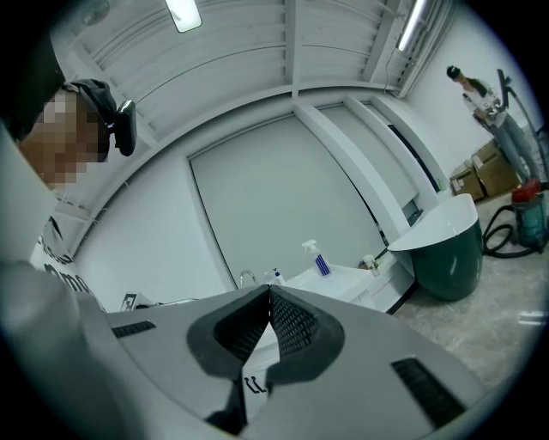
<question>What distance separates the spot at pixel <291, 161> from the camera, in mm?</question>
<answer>Its depth is about 1337 mm.</answer>
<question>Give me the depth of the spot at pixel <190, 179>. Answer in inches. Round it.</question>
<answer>It's 49 in away.</answer>
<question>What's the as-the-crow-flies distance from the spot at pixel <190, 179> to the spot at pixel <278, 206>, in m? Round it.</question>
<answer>It comes to 1.00 m.</answer>
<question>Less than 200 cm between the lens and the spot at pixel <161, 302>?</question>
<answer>Yes.</answer>
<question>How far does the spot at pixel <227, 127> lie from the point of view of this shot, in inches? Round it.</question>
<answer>52 in or so.</answer>
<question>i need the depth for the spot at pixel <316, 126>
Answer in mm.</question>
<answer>Its depth is about 1312 mm.</answer>
